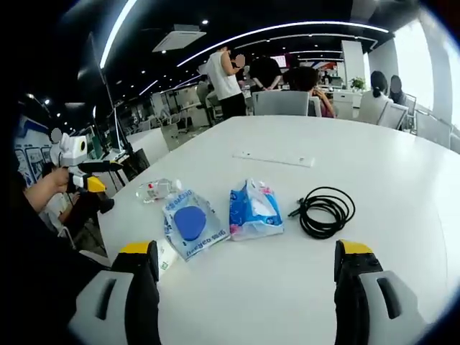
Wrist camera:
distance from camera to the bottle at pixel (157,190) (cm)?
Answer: Roughly 43.8 cm.
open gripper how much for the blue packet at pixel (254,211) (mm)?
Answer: About 111 mm.
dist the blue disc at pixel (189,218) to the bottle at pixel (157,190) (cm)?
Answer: Roughly 17.7 cm.
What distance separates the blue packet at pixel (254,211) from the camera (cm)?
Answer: Estimated at 27.6 cm.
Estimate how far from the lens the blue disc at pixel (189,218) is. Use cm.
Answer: 35.5 cm or so.
